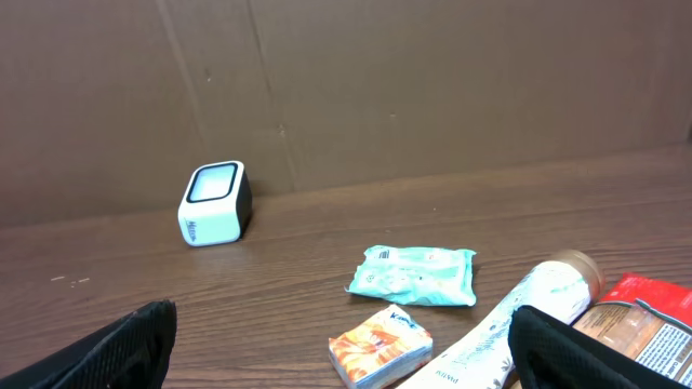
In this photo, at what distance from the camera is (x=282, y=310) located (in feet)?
1.232

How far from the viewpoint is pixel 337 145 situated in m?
0.634

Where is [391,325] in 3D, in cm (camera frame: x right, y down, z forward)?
(4.1, 11.1, 29.3)

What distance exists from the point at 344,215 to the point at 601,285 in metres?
0.336

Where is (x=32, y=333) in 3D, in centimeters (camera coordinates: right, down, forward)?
(-36.7, 16.6, 41.2)

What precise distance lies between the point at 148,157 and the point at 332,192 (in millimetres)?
364

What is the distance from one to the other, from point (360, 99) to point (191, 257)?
1.199 ft

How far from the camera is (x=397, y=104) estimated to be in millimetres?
595

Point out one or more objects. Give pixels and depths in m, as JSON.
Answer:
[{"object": "plain brown backdrop", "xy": [454, 98], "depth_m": 0.583}]

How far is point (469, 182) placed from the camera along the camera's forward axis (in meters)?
0.575

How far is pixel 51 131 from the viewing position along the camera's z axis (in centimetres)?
66.5

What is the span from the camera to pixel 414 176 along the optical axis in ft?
2.085

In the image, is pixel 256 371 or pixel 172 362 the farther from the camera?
pixel 172 362

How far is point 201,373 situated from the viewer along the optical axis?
0.318 m

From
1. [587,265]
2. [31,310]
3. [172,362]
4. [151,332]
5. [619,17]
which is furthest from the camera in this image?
[619,17]

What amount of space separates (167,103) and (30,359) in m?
0.422

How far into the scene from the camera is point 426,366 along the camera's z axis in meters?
0.259

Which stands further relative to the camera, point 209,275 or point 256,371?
point 209,275
